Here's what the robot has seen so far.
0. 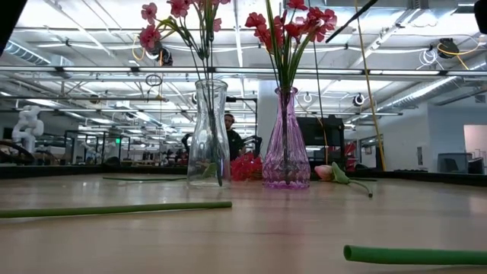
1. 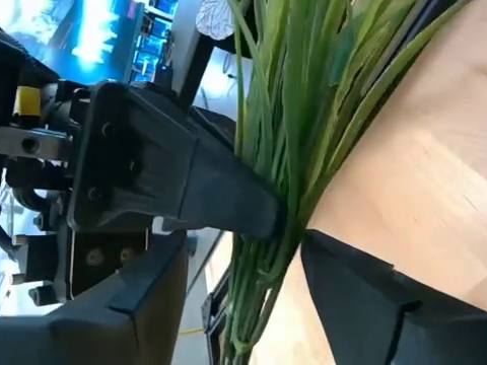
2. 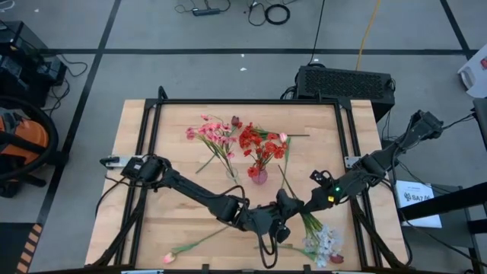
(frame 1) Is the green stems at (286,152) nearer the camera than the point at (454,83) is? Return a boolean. true
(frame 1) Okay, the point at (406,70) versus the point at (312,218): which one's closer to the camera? point at (406,70)
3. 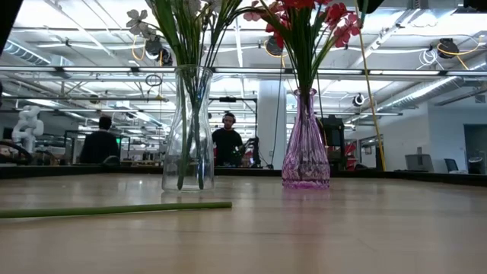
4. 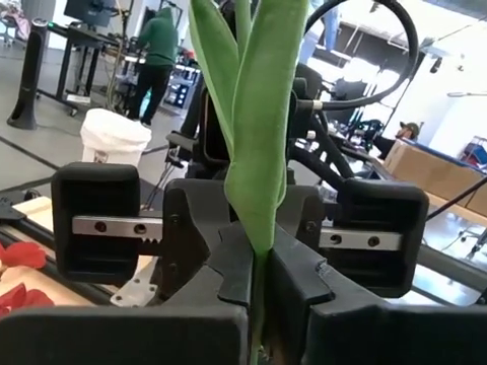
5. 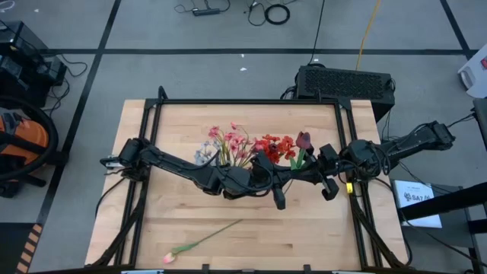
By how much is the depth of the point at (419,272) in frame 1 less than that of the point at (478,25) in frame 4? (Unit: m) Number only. 4.139
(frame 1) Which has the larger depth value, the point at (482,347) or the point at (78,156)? point at (78,156)
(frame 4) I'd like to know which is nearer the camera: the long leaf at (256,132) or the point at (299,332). point at (299,332)
